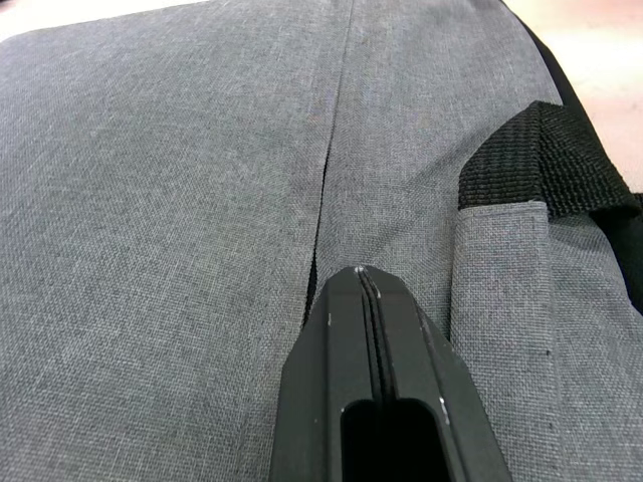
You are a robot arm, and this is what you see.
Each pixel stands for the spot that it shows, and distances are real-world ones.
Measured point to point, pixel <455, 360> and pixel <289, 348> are 0.037 m apart.
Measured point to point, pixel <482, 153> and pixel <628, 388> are 0.065 m apart.
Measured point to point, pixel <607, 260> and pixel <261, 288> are 0.086 m apart.
